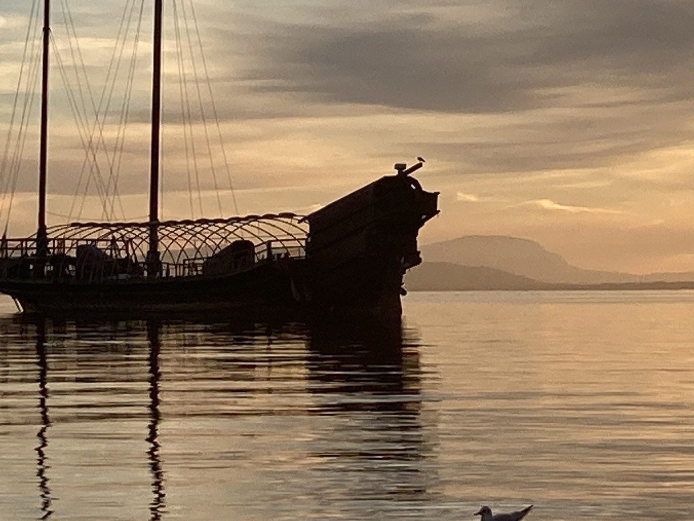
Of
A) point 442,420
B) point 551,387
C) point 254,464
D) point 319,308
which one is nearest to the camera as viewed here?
point 254,464

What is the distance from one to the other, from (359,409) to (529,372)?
14.9 metres

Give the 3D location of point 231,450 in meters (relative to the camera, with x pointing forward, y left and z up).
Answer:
(24.58, 1.82, -2.99)

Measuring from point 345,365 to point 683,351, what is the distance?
819 inches

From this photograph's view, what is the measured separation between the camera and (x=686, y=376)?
148 feet

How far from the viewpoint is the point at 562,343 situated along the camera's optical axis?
7193cm

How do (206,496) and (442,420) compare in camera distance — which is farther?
(442,420)

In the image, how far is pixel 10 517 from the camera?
17919mm

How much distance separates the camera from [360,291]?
79954 millimetres

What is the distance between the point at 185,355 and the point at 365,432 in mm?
26319

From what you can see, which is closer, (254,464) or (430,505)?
(430,505)

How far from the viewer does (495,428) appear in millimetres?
28221

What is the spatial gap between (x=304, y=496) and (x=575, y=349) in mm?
46466

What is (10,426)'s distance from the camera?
2860cm

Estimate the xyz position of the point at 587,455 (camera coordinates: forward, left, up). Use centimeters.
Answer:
(2371, -368, -298)

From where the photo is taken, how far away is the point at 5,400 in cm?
3472

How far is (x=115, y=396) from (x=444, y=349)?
28328mm

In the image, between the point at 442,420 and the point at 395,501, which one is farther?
the point at 442,420

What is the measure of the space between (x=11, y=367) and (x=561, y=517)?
3285 centimetres

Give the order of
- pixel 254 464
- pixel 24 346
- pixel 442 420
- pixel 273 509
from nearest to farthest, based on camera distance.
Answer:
1. pixel 273 509
2. pixel 254 464
3. pixel 442 420
4. pixel 24 346

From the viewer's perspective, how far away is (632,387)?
39.7 metres

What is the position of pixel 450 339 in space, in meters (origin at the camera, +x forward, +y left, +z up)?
(75.53, -5.06, -3.83)

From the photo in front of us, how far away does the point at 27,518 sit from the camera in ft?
58.4
